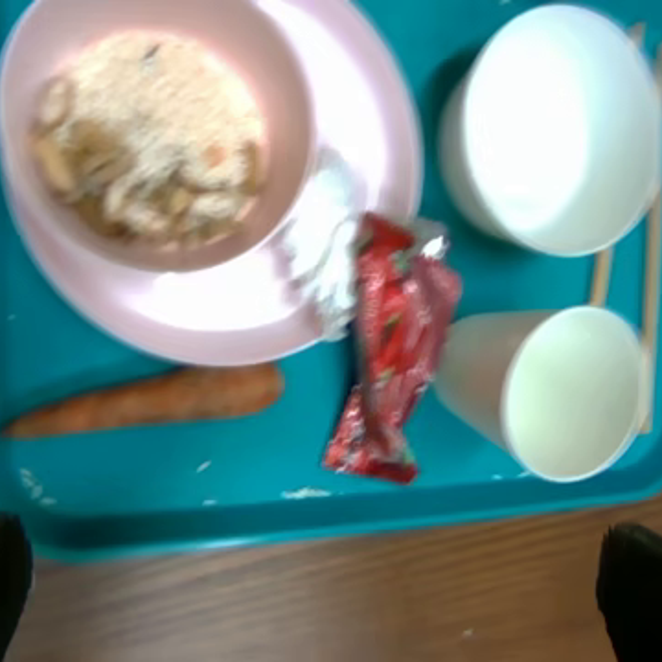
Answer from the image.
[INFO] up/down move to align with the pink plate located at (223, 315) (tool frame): Down 5 cm
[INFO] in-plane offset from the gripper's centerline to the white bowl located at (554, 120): Right 13 cm / up 3 cm
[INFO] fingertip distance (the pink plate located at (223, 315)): 20 cm
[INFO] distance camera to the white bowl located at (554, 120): 33 cm
